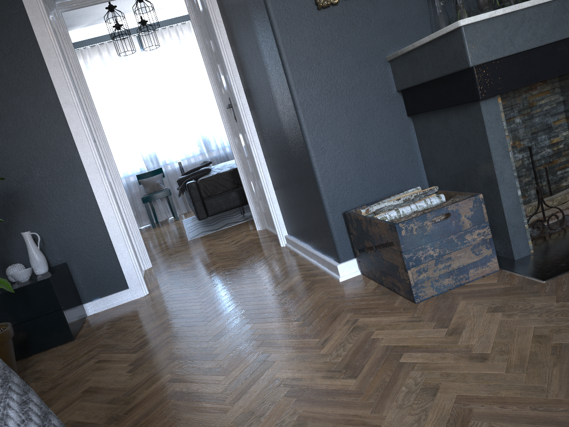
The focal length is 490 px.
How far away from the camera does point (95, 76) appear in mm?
7329

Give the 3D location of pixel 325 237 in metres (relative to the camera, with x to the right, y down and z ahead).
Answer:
(0.21, 0.08, 2.54)

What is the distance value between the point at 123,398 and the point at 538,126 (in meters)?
2.36

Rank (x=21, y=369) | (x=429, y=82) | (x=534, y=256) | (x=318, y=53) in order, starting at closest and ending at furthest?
(x=534, y=256) → (x=429, y=82) → (x=318, y=53) → (x=21, y=369)

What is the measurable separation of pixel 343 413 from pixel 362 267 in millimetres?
1093

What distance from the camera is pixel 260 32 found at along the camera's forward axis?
96.9 inches

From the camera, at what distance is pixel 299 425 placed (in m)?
1.35

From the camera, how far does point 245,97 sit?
131 inches

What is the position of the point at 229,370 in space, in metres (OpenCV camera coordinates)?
(-0.20, 0.55, 1.82)

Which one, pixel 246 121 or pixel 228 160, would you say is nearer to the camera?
pixel 246 121

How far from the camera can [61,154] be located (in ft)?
10.3

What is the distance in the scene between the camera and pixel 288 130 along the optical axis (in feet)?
8.39

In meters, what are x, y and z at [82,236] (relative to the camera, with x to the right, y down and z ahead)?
(-1.32, 0.10, 3.22)

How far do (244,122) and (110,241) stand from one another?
120cm

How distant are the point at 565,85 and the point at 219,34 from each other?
6.85 feet

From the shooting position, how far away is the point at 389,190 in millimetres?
2456

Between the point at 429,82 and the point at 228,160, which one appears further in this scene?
the point at 228,160

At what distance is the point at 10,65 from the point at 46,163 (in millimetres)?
621

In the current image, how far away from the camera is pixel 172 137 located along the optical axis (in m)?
7.87

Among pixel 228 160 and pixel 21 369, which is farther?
pixel 228 160

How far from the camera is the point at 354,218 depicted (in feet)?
7.38

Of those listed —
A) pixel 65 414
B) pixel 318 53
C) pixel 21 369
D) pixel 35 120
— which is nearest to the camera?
pixel 65 414

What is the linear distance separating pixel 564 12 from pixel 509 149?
0.55 m
